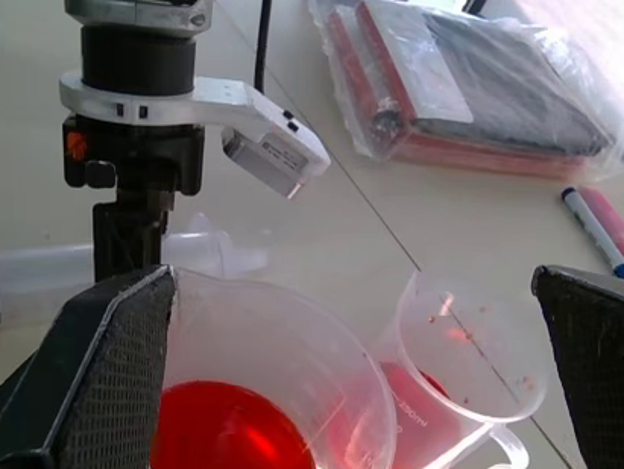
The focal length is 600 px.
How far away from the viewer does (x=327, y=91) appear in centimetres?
59.7

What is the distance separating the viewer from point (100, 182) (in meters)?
0.239

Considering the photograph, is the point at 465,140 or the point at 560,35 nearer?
the point at 465,140

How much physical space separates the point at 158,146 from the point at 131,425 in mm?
173

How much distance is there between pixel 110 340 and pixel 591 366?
6.5 cm

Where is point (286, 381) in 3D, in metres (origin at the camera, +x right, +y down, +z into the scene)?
(-0.011, 0.063, 0.251)

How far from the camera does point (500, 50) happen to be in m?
0.584

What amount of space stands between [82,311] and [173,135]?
172mm

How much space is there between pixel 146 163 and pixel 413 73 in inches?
12.94

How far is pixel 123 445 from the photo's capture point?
0.071 metres

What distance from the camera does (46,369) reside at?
0.211 ft

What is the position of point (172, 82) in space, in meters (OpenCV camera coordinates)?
(-0.053, -0.057, 0.226)

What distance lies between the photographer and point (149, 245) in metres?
0.254

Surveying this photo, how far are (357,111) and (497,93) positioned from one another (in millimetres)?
131

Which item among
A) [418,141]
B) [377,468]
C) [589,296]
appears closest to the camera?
[589,296]

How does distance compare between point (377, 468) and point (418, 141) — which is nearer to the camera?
point (377, 468)

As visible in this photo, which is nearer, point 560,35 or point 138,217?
point 138,217

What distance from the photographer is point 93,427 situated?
0.209ft

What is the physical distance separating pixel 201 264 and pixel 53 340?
0.277m

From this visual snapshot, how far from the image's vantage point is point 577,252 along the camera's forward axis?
1.827 feet

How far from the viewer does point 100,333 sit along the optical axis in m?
0.069

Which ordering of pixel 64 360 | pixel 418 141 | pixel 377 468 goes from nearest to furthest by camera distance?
pixel 64 360
pixel 377 468
pixel 418 141

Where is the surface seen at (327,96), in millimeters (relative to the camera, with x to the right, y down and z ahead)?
(15, -135, 592)
